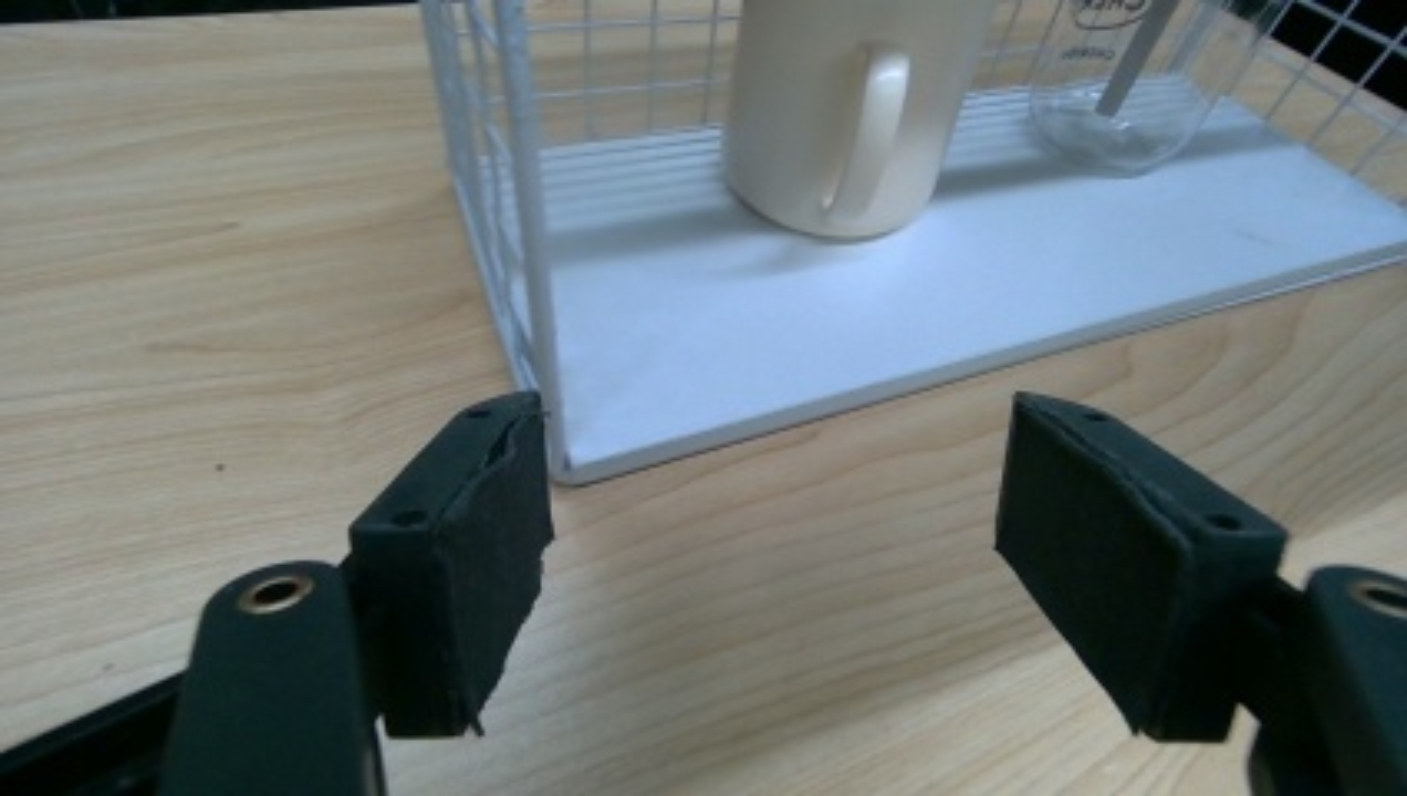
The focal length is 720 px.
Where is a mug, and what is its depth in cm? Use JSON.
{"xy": [851, 67], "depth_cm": 21.5}
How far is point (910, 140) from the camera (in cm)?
24.0
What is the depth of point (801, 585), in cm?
19.7
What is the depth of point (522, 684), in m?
0.173
